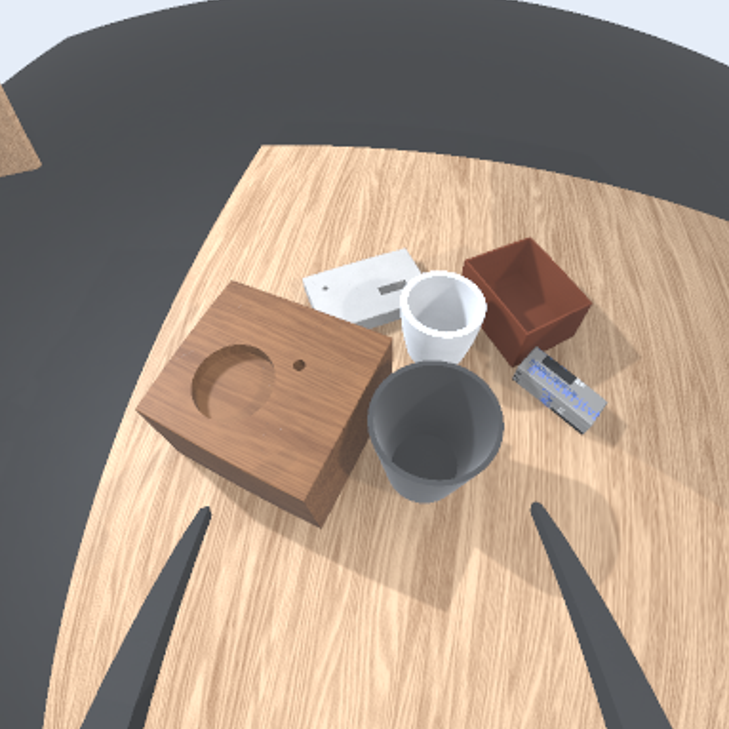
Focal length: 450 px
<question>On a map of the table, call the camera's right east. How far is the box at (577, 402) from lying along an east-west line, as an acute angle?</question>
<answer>About 45 degrees</answer>
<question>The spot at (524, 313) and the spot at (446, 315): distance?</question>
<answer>About 0.070 m</answer>
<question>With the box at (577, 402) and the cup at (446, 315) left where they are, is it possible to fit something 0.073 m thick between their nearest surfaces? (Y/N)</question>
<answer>N</answer>
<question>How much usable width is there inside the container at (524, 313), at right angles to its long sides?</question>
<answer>About 0.063 m</answer>
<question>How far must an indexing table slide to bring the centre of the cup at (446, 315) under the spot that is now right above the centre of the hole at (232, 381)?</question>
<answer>About 0.144 m</answer>
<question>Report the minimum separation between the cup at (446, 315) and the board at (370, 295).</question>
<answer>About 0.008 m</answer>
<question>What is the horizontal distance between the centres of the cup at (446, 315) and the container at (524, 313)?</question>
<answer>About 0.074 m</answer>
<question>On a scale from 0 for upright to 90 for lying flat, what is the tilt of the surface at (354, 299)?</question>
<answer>About 90 degrees</answer>
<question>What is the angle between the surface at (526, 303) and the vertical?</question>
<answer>About 90 degrees</answer>
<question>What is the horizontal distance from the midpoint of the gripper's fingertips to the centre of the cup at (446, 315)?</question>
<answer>About 0.167 m</answer>
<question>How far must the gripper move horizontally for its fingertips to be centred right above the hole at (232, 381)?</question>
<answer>About 0.121 m</answer>
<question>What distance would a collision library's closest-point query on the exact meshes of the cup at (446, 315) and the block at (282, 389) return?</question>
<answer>About 0.026 m</answer>
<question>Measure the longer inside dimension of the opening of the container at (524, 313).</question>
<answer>About 0.073 m</answer>
